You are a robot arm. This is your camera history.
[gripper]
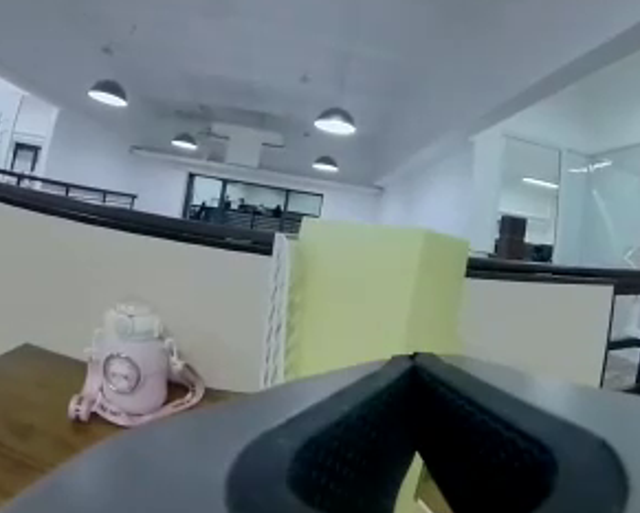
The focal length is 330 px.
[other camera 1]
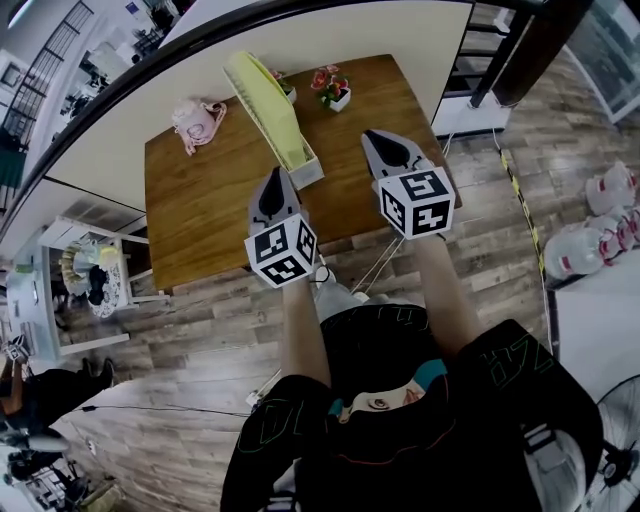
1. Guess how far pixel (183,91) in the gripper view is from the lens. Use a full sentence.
Along the camera's viewing axis, pixel (183,91) in the gripper view is 19.2 ft out.
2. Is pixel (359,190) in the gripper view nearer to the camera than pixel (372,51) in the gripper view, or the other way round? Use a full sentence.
Of pixel (359,190) in the gripper view and pixel (372,51) in the gripper view, the one nearer the lens is pixel (372,51) in the gripper view.
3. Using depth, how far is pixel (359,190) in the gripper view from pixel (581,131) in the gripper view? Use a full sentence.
The distance from pixel (359,190) in the gripper view to pixel (581,131) in the gripper view is 14.4 ft.
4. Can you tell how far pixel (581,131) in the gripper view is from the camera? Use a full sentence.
The depth of pixel (581,131) in the gripper view is 9.4 ft.
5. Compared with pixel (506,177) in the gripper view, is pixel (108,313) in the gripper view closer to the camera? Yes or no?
yes
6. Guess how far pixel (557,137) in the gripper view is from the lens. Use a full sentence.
Pixel (557,137) in the gripper view has a depth from the camera of 9.7 ft.
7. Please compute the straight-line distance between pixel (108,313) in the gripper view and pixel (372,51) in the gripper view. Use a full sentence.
A straight line from pixel (108,313) in the gripper view to pixel (372,51) in the gripper view would be 14.2 ft long.
